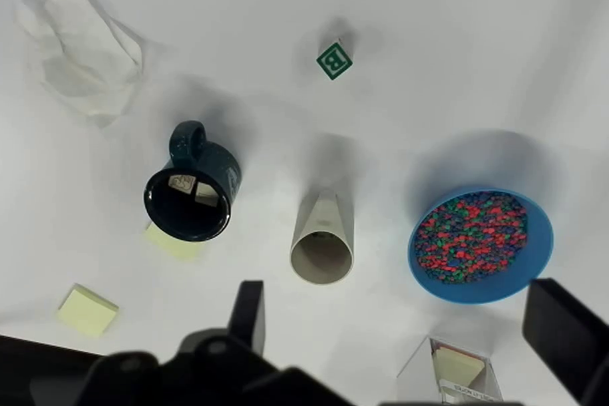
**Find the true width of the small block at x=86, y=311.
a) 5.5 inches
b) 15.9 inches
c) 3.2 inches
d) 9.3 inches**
c)

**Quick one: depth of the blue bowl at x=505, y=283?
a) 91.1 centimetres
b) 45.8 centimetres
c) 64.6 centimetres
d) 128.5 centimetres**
c)

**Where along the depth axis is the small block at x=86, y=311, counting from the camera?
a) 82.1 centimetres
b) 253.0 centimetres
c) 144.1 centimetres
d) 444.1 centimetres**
a)

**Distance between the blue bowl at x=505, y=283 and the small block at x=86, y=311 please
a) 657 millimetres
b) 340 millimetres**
a)

